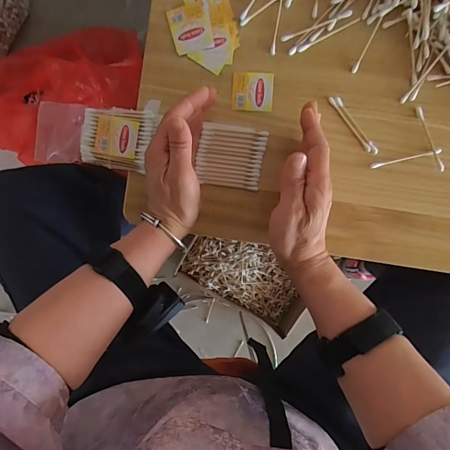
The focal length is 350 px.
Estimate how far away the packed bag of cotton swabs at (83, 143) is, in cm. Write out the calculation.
Edges: (36, 130), (150, 139)
Physical size ≈ 12.7 cm
Size in the image = √((150 − 36)² + (139 − 130)²) = 114 px
Distance = focal length × physical size / size in the image = 350 × 12.7 / 114 = 39.0 cm
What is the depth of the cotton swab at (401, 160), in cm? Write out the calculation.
Edges: (370, 167), (442, 151)
Physical size ≈ 7.9 cm
Size in the image = √((442 − 370)² + (167 − 151)²) = 74 px
Distance = focal length × physical size / size in the image = 350 × 7.9 / 74 = 37.4 cm
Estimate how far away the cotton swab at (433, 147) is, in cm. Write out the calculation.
Edges: (418, 106), (444, 171)
Physical size ≈ 7.4 cm
Size in the image = √((444 − 418)² + (171 − 106)²) = 70 px
Distance = focal length × physical size / size in the image = 350 × 7.4 / 70 = 37.0 cm
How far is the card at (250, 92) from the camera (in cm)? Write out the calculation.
Edges: (231, 92), (273, 92)
Physical size ≈ 4.5 cm
Size in the image = 273 − 231 = 42 px
Distance = focal length × physical size / size in the image = 350 × 4.5 / 42 = 37.5 cm
